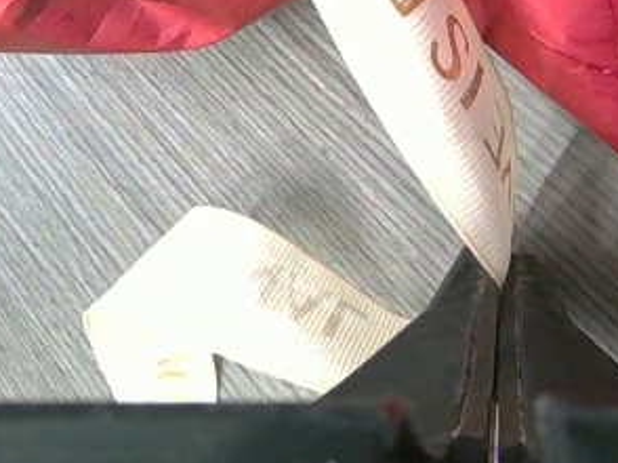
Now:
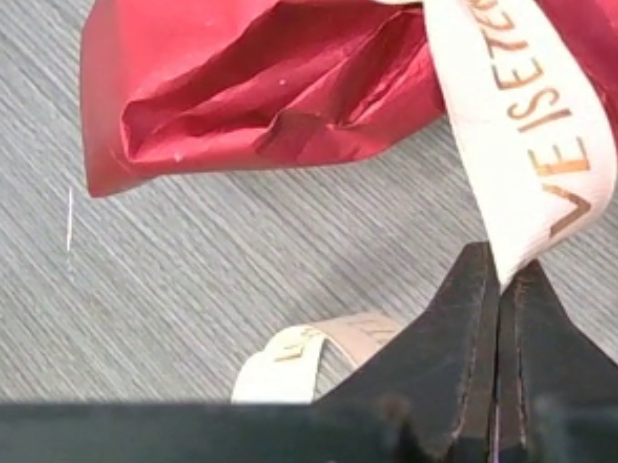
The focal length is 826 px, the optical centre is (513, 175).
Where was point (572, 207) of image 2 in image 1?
moved
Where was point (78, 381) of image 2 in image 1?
out of view
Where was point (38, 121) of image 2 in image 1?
out of view
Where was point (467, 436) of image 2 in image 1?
on the gripper
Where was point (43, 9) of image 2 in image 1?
out of view
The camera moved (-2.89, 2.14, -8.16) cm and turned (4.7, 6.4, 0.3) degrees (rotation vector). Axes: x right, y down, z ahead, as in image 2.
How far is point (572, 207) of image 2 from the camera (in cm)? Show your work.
In image 1: it moved, so can't triangulate
Depth ≈ 12.7 cm
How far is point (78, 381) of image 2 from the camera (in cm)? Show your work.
In image 1: out of view, so can't triangulate
Depth ≈ 30.7 cm
